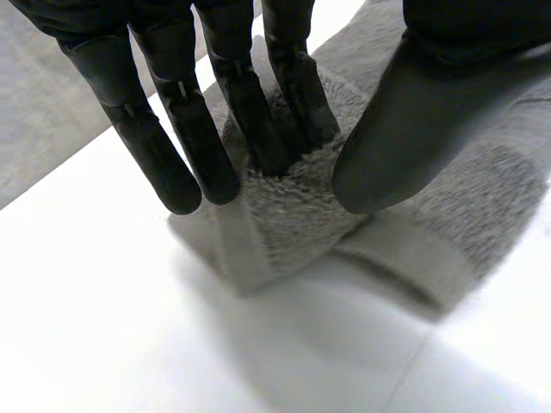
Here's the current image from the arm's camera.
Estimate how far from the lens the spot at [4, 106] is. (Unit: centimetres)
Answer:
44.4 centimetres
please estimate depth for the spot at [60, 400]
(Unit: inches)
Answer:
6.6 inches
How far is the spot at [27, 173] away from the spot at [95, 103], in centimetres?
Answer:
14.1 centimetres
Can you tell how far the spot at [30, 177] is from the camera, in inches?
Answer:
18.9 inches
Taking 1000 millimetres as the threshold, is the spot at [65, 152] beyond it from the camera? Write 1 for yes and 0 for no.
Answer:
0
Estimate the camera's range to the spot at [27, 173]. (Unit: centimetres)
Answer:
47.6 centimetres
